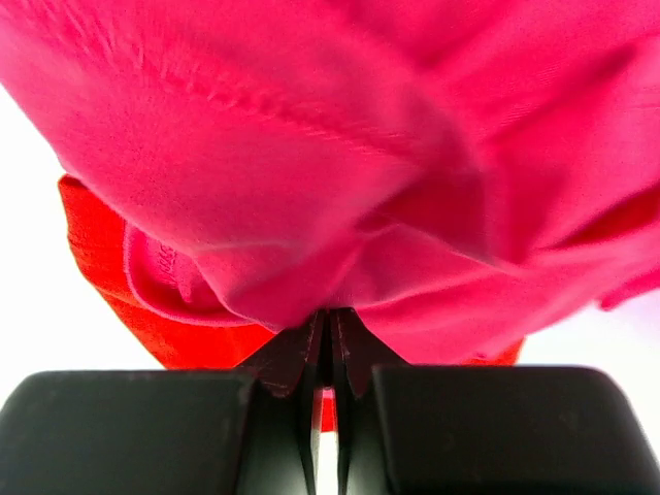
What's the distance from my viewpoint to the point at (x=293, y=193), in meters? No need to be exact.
approximately 0.11m

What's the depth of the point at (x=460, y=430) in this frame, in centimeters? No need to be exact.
approximately 3cm

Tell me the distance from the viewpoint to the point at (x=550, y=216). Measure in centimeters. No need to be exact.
approximately 13cm

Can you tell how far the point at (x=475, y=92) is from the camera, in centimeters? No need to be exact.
approximately 12cm

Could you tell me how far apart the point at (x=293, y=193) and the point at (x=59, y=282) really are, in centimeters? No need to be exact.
approximately 11cm

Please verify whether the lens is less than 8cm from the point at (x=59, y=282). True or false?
false

